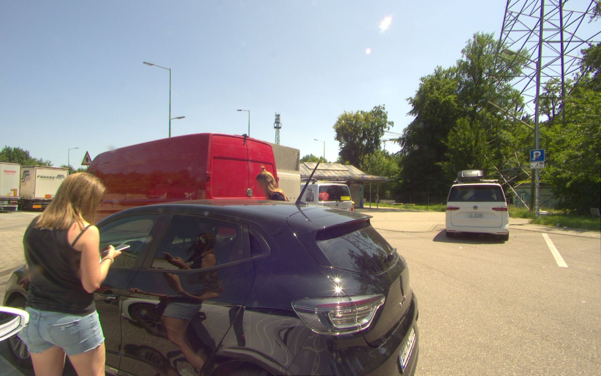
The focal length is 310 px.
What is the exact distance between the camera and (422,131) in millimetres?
49281

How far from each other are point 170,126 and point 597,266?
28.2 meters

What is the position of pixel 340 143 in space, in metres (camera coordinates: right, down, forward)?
(8.72, -10.72, 68.32)

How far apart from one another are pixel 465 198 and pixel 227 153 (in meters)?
8.40

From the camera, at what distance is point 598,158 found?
563 inches

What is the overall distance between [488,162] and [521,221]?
15631 millimetres

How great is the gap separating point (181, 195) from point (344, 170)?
26653 mm

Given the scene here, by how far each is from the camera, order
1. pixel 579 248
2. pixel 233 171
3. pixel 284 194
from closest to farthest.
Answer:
1. pixel 284 194
2. pixel 233 171
3. pixel 579 248

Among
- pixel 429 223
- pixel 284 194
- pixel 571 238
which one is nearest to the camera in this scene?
pixel 284 194

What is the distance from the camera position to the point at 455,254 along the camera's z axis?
7838 millimetres

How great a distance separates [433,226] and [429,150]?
124 ft

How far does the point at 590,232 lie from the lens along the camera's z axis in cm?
1218

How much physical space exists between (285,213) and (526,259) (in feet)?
25.2

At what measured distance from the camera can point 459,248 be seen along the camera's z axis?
8688 mm

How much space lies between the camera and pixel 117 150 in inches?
270

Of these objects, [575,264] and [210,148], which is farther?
[575,264]

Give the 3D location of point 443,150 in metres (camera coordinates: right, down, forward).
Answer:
(23.94, -7.00, 51.65)

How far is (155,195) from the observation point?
568cm

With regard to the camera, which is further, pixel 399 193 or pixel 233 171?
pixel 399 193

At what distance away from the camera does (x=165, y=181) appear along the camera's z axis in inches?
216

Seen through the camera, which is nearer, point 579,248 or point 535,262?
point 535,262

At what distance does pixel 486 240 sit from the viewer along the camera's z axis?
1031 centimetres

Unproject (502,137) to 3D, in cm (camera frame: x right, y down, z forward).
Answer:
(3146, -846, 4783)
